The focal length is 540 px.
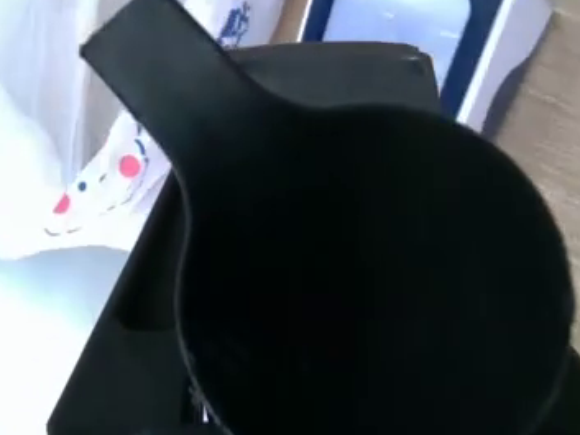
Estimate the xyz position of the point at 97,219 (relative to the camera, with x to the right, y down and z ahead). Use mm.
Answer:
(-125, 1, 339)

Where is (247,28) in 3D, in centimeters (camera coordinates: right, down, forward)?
(-2.6, -11.3, 31.4)

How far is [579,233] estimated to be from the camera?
0.24 metres

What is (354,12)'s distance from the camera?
0.755ft

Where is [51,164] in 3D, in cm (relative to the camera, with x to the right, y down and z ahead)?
(-18.9, -4.2, 40.8)

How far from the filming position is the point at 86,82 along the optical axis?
410mm

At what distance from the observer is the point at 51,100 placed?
1.332 feet

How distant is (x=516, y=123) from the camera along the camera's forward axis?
0.827 ft

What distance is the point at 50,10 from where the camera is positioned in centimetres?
38.2

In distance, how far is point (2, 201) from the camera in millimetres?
372

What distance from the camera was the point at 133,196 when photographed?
34.1cm

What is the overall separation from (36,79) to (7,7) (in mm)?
55

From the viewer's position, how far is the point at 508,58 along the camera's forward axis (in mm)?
223
